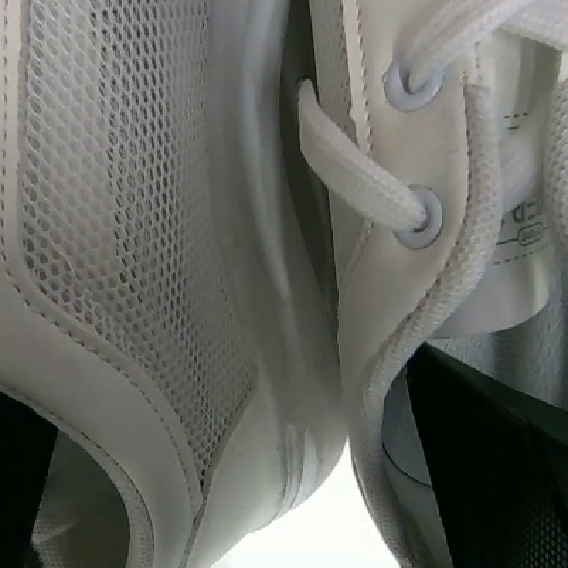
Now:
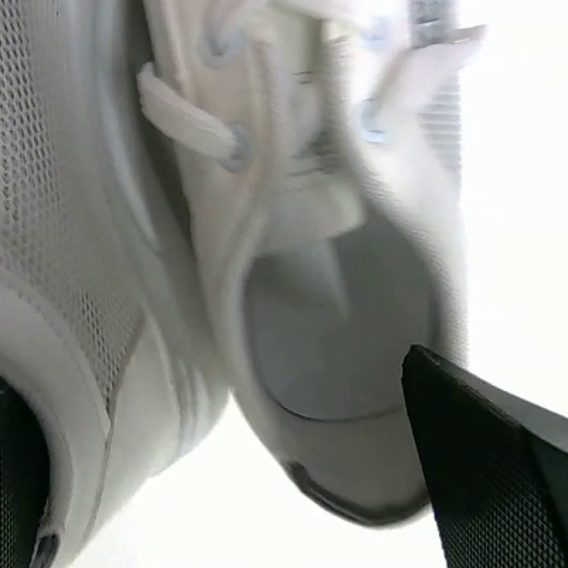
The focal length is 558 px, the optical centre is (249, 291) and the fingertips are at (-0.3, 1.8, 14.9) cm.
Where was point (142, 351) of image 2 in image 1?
[249, 417]
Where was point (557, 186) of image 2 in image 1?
out of view
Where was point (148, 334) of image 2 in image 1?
[258, 396]
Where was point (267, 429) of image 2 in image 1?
[390, 532]
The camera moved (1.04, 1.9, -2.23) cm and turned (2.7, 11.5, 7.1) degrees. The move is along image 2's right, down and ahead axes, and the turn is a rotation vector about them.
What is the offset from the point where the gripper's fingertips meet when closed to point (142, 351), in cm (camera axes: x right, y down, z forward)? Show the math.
Match in image 1: (249, 417)
Lens distortion: small
Corrected for the turn = (249, 417) rotated by (-2.7, -11.5, -7.1) degrees = (153, 454)
Disparity in y = 454 - 351 = 103 px
Pixels from centre = 454 - 291 = 163 px
Depth = (focal length · move down - pixels from centre · move ahead) / disparity = (558 · 1.9 - 163 · (-2.23)) / 103 = (1060.2 - (-363.49)) / 103 = 1423.69 / 103 = 13.8 cm
Right of the camera = (x - centre x) · depth / focal length = (142 - 249) · 13.8 / 558 = -2.6 cm
Down from the camera = (y - centre y) · depth / focal length = (351 - 291) · 13.8 / 558 = 1.5 cm
Offset = (right, down, depth) - fingertips = (-2.6, 1.5, 13.8) - (-0.3, 1.8, 14.9) = (-2.3, -0.3, -1.1) cm
If I closed now, would that point be between the fingertips? maybe
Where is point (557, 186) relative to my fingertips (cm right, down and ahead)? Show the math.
Match in image 1: out of view, so can't triangulate
Depth by eye ≈ 19.3 cm
Right of the camera ≈ 10.8 cm
Down from the camera ≈ -3.7 cm
Offset = (right, down, depth) - fingertips = (10.8, -3.7, 19.3) - (-0.3, 1.8, 14.9) = (11.1, -5.5, 4.4) cm
If I closed now, would that point be between the fingertips? no
